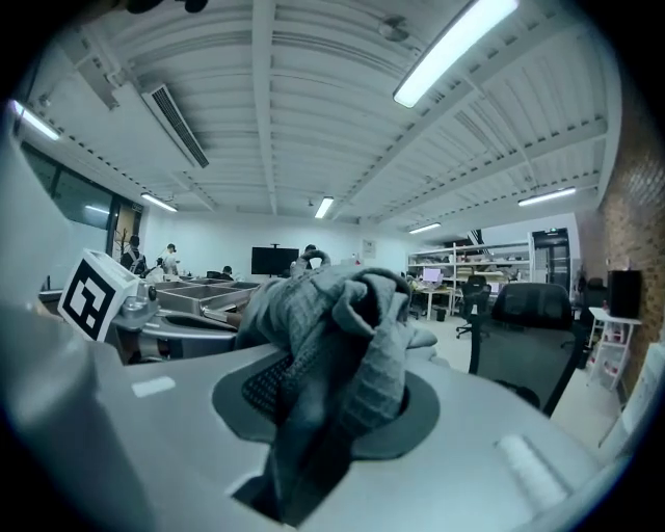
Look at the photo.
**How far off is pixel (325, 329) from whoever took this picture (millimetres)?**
88 millimetres

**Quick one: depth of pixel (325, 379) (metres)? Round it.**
0.08 metres

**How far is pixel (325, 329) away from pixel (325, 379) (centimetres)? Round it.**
3 centimetres

